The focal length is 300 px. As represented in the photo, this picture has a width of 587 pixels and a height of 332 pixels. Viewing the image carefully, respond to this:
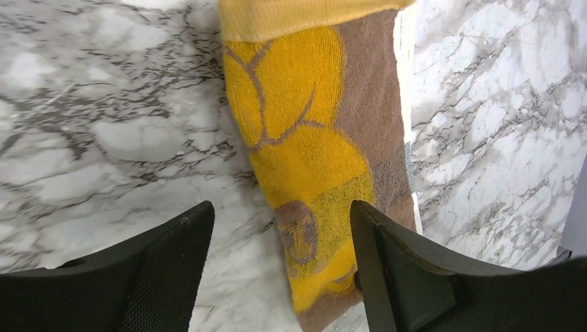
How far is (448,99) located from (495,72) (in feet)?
0.262

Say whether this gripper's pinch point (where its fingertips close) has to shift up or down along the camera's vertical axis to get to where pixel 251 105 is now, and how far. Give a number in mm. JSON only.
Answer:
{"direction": "up", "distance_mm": 52}

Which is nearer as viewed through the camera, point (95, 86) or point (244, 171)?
point (95, 86)

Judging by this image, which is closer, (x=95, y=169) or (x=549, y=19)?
(x=95, y=169)

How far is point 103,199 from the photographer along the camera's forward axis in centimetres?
14.4

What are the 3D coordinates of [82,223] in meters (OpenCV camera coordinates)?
(-0.102, 0.025, 0.142)

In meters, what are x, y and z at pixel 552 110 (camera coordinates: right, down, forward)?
(0.352, -0.082, 0.408)

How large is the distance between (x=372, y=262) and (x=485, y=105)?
0.282 meters

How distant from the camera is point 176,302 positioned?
0.329ft

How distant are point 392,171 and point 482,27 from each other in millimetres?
166

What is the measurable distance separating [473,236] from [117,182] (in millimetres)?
401

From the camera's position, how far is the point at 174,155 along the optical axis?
0.156 metres

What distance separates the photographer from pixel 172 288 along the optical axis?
0.097m

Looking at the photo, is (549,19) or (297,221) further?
(549,19)

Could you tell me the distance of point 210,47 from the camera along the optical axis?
0.151m

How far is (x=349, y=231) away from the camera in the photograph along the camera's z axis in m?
0.227

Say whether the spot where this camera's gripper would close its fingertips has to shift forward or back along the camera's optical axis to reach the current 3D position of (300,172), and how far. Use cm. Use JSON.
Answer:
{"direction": "forward", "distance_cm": 3.7}

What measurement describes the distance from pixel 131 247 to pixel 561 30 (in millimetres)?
497

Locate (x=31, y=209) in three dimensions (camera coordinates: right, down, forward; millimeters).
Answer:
(-116, 18, 130)

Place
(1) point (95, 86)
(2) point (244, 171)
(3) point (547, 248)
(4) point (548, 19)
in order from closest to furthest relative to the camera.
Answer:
(1) point (95, 86), (2) point (244, 171), (4) point (548, 19), (3) point (547, 248)

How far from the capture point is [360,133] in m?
0.206

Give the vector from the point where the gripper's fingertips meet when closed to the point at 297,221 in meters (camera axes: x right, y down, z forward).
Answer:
(0.008, 0.015, 0.045)

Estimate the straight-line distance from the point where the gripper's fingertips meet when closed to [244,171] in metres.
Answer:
0.043

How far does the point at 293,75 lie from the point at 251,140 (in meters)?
0.042

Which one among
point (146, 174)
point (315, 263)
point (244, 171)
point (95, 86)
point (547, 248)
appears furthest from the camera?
point (547, 248)

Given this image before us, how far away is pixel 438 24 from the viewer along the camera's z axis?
0.239 m

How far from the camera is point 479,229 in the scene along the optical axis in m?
0.385
